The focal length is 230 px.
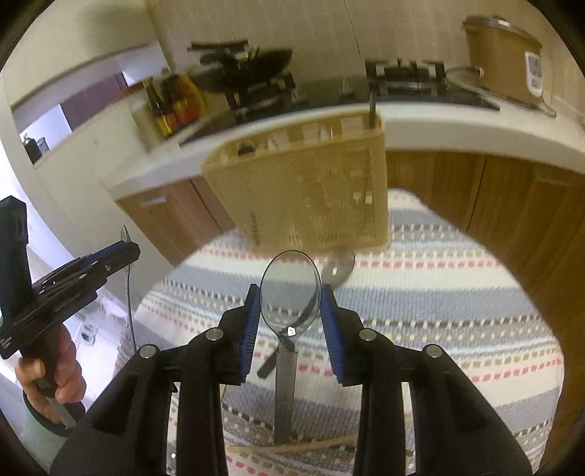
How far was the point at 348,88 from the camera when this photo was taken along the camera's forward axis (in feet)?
1.142

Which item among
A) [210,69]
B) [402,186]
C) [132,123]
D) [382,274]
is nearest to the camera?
[382,274]

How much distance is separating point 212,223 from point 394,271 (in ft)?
1.559

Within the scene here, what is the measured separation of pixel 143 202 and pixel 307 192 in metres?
0.591

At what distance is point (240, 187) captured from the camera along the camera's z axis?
0.220 metres

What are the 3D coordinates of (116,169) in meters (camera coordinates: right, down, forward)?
(-0.616, -0.242, 0.593)

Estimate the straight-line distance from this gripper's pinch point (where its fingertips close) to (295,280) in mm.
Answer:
12

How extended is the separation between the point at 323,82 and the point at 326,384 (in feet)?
2.458

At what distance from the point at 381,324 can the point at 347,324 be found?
0.131 m

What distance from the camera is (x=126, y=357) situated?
0.252 m

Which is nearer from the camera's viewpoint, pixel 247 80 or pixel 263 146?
pixel 263 146

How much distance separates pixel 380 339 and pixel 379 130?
14.9cm

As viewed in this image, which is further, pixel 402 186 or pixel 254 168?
pixel 402 186

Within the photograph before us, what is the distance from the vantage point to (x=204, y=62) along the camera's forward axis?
261 mm

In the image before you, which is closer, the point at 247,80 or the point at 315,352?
the point at 315,352

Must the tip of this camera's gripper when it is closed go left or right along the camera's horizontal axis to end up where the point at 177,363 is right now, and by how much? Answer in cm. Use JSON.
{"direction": "left", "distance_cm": 4.3}

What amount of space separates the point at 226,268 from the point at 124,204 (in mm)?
583

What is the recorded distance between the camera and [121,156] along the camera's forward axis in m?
0.603

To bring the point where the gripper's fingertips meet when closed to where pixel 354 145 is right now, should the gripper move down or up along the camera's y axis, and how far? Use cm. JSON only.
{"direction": "up", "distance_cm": 10.9}

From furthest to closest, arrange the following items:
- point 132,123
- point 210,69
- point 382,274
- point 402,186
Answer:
point 132,123, point 210,69, point 402,186, point 382,274

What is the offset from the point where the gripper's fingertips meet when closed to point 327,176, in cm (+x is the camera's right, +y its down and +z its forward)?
(3.0, -9.0, 6.1)

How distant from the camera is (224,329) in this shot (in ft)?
0.284

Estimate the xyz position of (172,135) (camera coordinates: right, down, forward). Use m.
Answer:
(-0.454, -0.391, 0.709)

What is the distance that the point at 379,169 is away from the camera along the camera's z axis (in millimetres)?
177

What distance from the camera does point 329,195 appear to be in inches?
8.14

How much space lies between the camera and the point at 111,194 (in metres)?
0.577

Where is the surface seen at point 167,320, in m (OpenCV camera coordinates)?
(-0.183, 0.122, 0.282)
